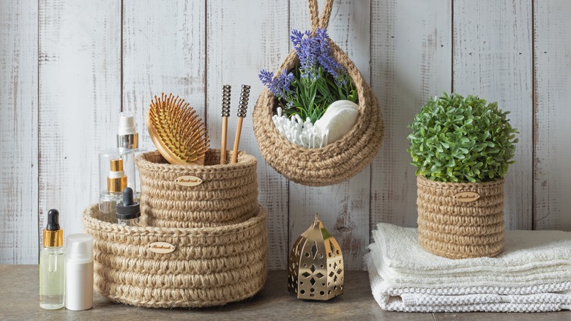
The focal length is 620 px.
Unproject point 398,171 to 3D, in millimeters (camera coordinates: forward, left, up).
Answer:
(1140, -209, -21)

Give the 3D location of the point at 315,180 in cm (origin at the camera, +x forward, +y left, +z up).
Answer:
(98, -5, -3)

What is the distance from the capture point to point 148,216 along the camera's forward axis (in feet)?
3.17

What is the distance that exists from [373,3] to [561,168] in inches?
18.2

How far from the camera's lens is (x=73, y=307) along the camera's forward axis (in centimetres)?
94

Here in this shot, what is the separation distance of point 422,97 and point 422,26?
13 centimetres

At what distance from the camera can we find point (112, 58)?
3.73ft

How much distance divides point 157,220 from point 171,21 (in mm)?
392

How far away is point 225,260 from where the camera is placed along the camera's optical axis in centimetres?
93

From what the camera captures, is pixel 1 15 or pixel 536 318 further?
pixel 1 15

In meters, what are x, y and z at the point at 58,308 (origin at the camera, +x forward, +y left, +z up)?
(0.94, 0.35, -0.23)

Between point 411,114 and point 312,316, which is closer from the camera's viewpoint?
point 312,316

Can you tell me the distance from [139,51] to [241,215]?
38 cm

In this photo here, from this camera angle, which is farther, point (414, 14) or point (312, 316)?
point (414, 14)

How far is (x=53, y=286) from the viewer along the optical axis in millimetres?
941

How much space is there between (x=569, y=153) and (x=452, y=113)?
0.33 metres

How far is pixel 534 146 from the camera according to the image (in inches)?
44.7

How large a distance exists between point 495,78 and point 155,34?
627 millimetres

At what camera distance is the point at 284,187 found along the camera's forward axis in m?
1.15

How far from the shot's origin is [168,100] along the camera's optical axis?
1040mm

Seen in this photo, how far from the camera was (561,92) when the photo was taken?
1.13 metres
